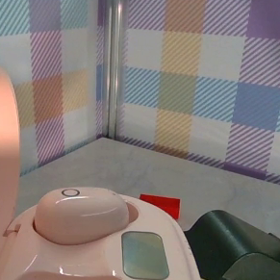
Estimate depth: the point at column 61, row 266. Answer in inches.
Approximately 2.6 inches.
Quick one: depth of the point at column 257, row 241 in inches?
Approximately 6.8 inches.
Length of the straight line joining the point at column 80, row 202 and the point at column 61, row 266 in inches?
Approximately 0.6 inches.
How far is it from the point at column 88, row 244 over to the point at column 176, row 205 in inches?
Approximately 20.8 inches.
Say whether the point at column 88, row 244 sits closer to the lens than the point at column 21, row 46 does. Return a boolean.
True
How much further away from here is the point at column 77, row 173 than the point at column 80, row 202 in inches?
Approximately 25.4 inches.
